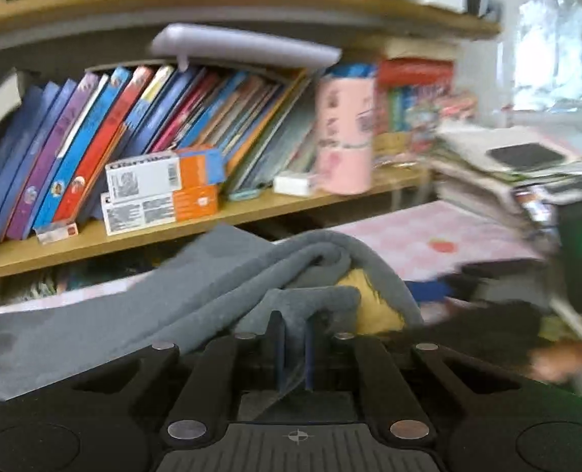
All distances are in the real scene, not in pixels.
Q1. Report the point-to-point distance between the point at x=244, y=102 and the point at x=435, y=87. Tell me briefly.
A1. That's roughly 14.6 inches.

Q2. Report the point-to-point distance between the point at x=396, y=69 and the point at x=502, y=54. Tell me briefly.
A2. That's roughly 9.7 inches.

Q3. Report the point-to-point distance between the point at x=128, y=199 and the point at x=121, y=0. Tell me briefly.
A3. That's roughly 9.1 inches.

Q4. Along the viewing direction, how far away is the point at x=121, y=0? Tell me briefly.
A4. Roughly 13.0 inches.

